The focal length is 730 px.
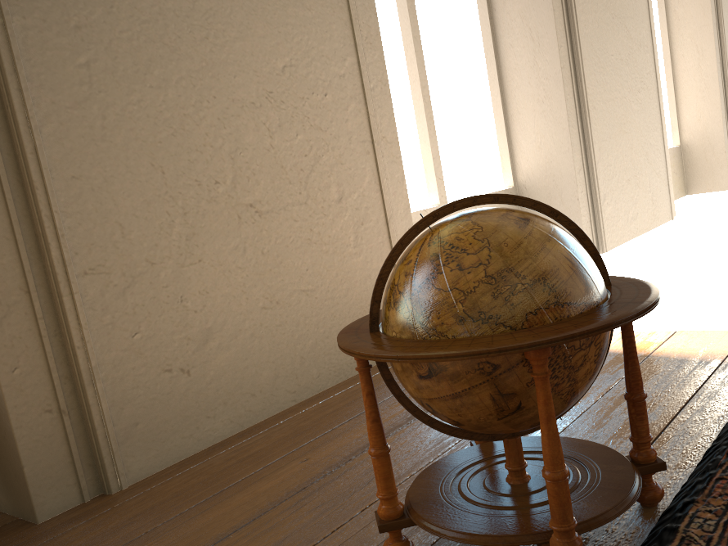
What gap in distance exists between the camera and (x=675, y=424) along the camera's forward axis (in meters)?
3.87

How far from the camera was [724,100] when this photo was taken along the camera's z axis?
15890 mm

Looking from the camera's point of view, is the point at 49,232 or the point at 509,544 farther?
the point at 49,232

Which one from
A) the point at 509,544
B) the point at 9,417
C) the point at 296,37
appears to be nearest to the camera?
the point at 509,544

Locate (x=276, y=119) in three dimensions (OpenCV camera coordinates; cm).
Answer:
(-67, -118, 563)

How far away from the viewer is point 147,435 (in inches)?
182

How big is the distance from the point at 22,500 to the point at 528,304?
3308mm

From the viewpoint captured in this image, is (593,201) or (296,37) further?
(593,201)

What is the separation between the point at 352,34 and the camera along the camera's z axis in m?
6.37

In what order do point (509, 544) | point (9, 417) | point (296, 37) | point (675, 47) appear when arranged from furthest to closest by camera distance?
point (675, 47)
point (296, 37)
point (9, 417)
point (509, 544)

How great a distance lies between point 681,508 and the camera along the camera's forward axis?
2939 mm

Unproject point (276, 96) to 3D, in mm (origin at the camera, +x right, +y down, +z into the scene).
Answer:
(-674, -1355, 5641)

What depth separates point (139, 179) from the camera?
15.4 feet

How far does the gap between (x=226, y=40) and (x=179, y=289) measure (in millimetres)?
1848

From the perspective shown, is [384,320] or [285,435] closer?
[384,320]

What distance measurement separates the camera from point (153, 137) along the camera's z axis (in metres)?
4.79

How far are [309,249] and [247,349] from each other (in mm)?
1009

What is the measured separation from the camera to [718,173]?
630 inches

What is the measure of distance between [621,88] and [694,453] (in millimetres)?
8746

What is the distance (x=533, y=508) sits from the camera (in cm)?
276

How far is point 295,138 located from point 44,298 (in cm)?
234

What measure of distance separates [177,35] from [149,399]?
244 cm

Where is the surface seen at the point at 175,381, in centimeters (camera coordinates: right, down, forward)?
(-125, 72, 479)
